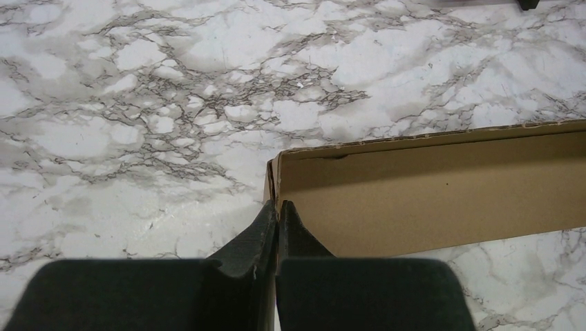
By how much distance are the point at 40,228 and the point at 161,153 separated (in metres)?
0.14

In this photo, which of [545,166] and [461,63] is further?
[461,63]

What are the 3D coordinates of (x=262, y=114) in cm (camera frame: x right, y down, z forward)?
(-4.1, -6.7, 36.6)

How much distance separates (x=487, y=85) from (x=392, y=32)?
0.497 feet

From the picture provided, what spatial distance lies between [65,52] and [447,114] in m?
0.48

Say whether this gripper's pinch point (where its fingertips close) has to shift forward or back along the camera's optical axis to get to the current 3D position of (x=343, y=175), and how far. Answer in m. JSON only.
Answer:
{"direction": "forward", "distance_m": 0.037}

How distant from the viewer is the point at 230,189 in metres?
0.34

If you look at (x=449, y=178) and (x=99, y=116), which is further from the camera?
(x=99, y=116)

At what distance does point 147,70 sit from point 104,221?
18.3 centimetres

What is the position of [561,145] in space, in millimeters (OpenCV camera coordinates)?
(182, -16, 203)

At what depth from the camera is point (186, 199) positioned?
13.15 inches

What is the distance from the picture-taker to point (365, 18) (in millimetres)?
413

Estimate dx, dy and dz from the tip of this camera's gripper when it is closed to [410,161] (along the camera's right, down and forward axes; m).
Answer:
(0.078, -0.023, 0.035)

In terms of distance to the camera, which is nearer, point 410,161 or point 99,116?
point 410,161

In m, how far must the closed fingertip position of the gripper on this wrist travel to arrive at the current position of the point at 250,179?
0.20

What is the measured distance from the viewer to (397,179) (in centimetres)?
18.4

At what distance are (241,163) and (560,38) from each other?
505 mm

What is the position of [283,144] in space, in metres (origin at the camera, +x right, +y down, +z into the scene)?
(-0.015, -0.029, 0.360)

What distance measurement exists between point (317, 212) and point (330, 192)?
0.01 meters

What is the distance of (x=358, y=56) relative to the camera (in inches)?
15.70

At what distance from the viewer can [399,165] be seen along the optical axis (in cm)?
18.4

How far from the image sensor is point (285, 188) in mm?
190

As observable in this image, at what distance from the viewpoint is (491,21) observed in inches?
17.20

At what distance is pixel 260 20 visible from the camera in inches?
15.54

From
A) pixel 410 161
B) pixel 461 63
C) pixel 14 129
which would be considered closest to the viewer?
pixel 410 161

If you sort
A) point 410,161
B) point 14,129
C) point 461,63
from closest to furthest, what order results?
point 410,161 → point 14,129 → point 461,63

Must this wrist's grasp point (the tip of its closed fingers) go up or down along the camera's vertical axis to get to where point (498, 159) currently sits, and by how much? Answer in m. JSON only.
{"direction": "up", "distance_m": 0.025}
